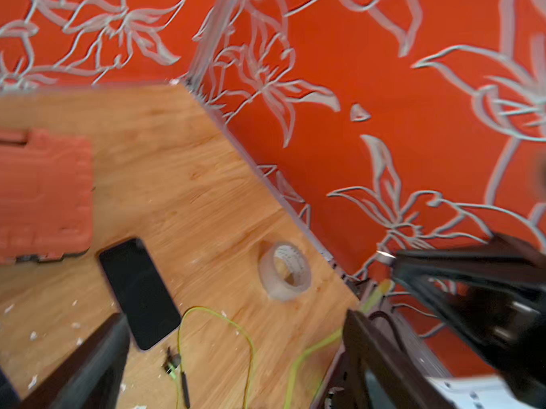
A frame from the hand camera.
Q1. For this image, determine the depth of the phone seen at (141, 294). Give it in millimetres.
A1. 397mm.

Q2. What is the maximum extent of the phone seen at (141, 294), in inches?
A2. 5.8in.

